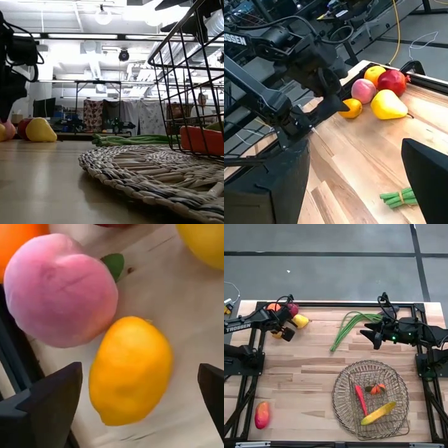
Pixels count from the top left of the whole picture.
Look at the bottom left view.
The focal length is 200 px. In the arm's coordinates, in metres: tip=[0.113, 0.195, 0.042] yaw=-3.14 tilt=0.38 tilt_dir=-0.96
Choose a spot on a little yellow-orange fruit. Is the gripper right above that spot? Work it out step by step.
Little yellow-orange fruit: pixel (130, 368)
Spot straight below the gripper: (149, 366)
Error right in the picture ≈ -0.013 m
Error up in the picture ≈ -0.002 m
Picture right, in the arm's axes = (cos(yaw), sin(yaw)) = (cos(-3.14), sin(-3.14)) = (-1.000, -0.002)
Picture up, in the arm's axes = (-sin(yaw), cos(yaw)) = (0.002, -1.000)
Move = error right × picture right + error up × picture up = -0.013 × (-1.000, -0.002) + (-0.002) × (0.002, -1.000) = (0.013, 0.002) m
Target = tip + move = (0.113, 0.195) + (0.013, 0.002) = (0.126, 0.197) m
Distance to move = √(0.013² + 0.002²) = 0.013 m
Lined up (within 0.02 m)? 0.013 < 0.02, so yes
